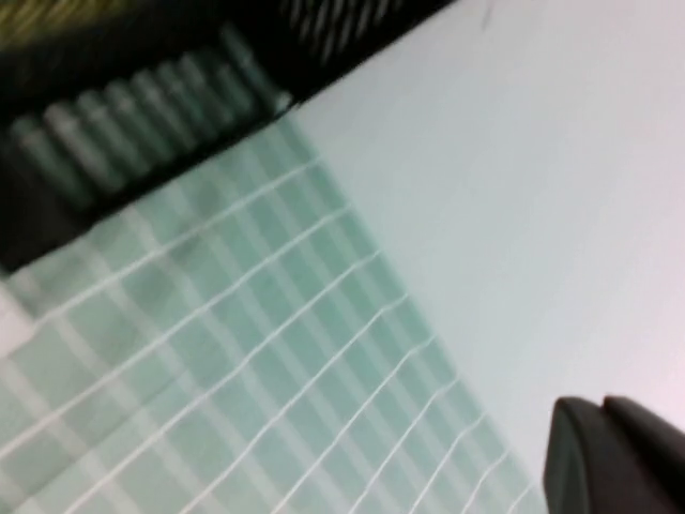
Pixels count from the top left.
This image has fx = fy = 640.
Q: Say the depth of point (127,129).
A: Roughly 40.1 cm.
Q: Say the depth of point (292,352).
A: Roughly 46.2 cm.
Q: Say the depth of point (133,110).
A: Roughly 40.6 cm.
